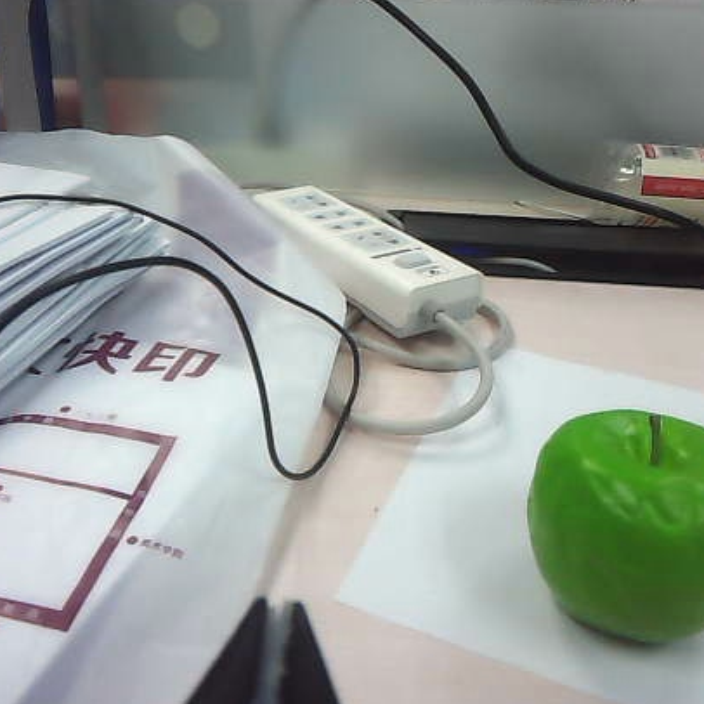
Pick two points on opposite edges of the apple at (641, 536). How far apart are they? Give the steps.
Real size ≈ 7.8 cm
Opposite edges: (616, 635), (671, 418)
Apparent size = sqrt((671 - 616)^2 + (635 - 418)^2) = 224 px
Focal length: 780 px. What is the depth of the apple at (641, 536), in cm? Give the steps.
Depth = focal length * real size / apparent size = 780 * 7.8 / 224 = 27.2 cm
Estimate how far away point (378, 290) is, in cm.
45.3
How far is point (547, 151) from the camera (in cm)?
66.0
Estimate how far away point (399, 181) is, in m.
0.682
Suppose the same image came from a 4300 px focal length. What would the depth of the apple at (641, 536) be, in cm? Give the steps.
Depth = focal length * real size / apparent size = 4300 * 7.8 / 224 = 149.7 cm
